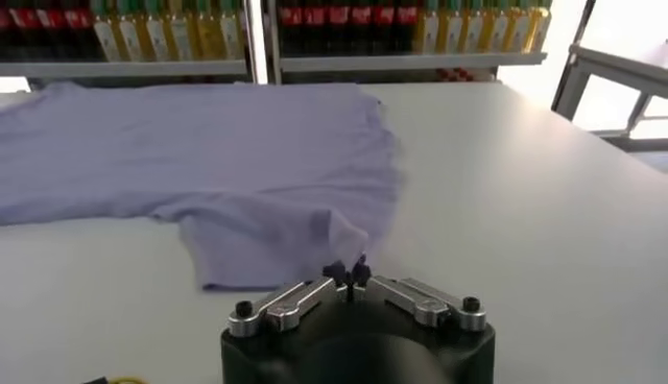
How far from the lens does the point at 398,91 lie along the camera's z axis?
23.14 inches

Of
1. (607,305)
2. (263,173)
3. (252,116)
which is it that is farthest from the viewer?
(252,116)

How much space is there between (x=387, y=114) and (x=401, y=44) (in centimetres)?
72.7

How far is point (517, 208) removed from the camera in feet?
1.03

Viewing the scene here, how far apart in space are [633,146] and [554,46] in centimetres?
103.8

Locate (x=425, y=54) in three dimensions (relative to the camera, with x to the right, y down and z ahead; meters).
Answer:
(0.283, -0.459, 1.119)

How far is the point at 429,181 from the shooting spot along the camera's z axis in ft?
1.16

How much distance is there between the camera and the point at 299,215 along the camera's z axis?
0.942 feet

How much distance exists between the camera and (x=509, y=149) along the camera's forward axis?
41.1 cm

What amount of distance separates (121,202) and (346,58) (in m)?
0.91

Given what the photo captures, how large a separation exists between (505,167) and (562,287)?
0.553 ft

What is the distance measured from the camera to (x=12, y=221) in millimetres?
295

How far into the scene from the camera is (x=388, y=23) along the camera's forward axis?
1.06 metres

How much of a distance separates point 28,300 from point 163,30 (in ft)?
3.38

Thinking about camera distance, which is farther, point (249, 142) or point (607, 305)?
point (249, 142)

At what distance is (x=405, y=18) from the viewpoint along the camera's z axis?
1.06 metres

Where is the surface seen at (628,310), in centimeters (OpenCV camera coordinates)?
(18.9, 7.4, 22.3)

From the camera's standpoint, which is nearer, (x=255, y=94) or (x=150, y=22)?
(x=255, y=94)

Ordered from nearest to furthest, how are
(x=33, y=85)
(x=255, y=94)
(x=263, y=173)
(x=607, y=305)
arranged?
(x=607, y=305) < (x=263, y=173) < (x=255, y=94) < (x=33, y=85)

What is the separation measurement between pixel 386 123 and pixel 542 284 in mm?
293

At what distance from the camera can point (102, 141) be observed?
423 mm

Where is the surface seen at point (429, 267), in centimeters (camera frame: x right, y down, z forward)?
(6.7, 5.2, 25.4)

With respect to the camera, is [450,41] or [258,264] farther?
[450,41]
